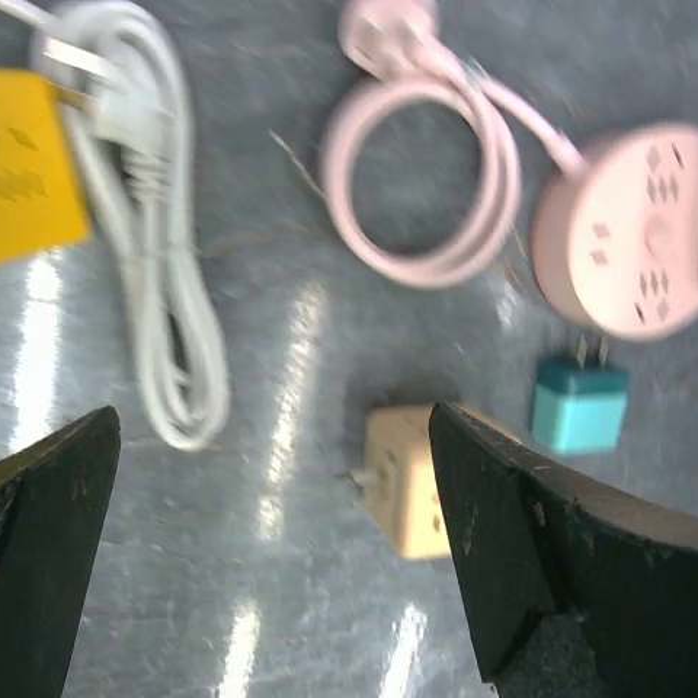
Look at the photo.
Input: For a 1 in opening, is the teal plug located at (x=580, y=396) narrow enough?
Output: no
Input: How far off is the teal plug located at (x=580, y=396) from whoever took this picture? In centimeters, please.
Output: 29.1 cm
